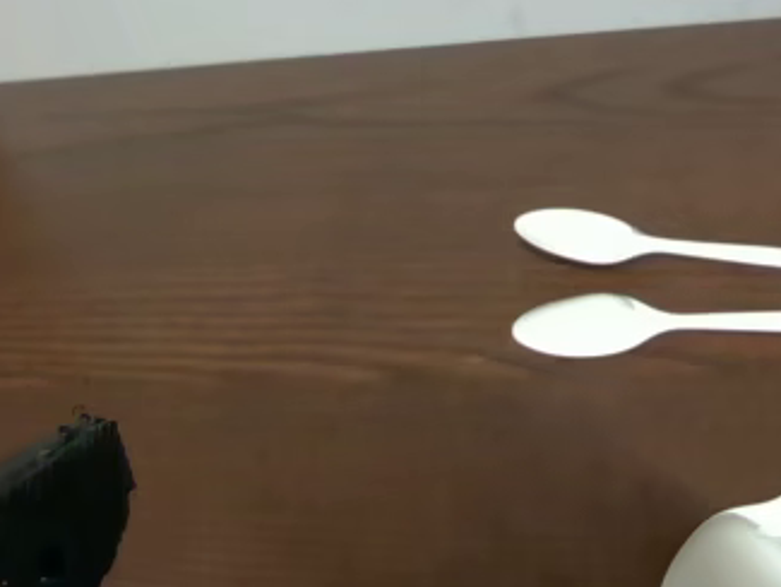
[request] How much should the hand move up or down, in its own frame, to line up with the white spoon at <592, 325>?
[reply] down: 134 millimetres
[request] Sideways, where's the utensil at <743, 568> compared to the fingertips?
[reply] right: 82 millimetres
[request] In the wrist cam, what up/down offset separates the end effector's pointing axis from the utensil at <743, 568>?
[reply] down: 141 millimetres
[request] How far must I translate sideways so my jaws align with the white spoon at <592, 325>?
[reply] right: 48 millimetres
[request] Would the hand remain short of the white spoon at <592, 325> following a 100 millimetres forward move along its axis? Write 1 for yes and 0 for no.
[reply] 1
